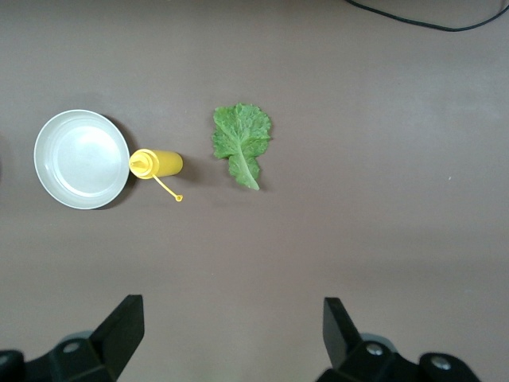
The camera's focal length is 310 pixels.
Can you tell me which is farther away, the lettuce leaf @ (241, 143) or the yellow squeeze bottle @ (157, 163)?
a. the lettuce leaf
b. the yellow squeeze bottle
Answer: a.
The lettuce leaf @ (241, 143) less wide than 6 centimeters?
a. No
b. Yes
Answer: a.
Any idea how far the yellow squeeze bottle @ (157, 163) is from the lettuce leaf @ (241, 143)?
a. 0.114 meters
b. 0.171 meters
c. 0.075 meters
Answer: b.
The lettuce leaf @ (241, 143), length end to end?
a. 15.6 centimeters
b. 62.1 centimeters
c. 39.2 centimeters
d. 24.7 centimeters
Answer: a.
